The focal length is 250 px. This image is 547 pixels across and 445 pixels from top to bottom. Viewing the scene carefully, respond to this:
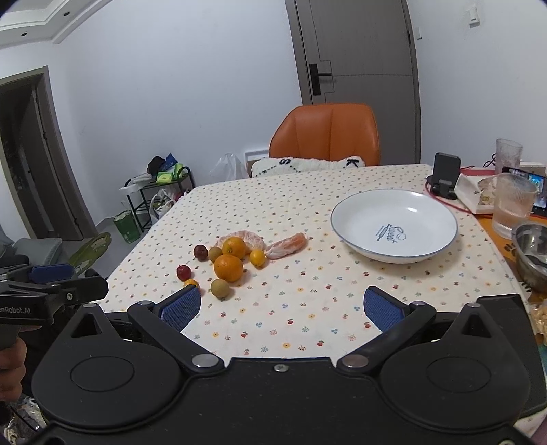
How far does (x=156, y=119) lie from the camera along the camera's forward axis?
1849 millimetres

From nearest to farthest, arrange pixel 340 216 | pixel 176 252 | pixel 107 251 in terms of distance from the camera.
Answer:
1. pixel 340 216
2. pixel 176 252
3. pixel 107 251

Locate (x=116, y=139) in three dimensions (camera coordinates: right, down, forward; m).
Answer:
(-1.569, -0.827, 1.965)

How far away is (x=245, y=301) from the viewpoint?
32.7cm

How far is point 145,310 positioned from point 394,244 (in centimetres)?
36.6

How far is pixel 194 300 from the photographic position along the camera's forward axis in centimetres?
11.9

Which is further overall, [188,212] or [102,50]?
[102,50]

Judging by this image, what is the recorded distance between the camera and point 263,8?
1.33 metres

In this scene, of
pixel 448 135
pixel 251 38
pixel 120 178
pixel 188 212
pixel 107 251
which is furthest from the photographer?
pixel 120 178

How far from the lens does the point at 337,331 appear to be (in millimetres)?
264

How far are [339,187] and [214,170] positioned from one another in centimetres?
135.3

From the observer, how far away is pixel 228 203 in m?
0.61

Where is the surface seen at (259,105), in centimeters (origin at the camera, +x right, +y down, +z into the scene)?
(-16.4, -89.3, 174.7)

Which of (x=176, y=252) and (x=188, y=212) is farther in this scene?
(x=188, y=212)

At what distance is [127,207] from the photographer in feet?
7.02

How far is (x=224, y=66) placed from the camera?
1.60m

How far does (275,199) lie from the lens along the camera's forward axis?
586mm

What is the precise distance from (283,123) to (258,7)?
3.892ft

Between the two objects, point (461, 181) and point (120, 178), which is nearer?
point (461, 181)

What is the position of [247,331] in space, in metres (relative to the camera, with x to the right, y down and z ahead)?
(-0.041, 0.124, 0.284)

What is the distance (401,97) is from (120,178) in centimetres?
261.6

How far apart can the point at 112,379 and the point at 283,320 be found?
0.27m

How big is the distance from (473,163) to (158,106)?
7.422 feet
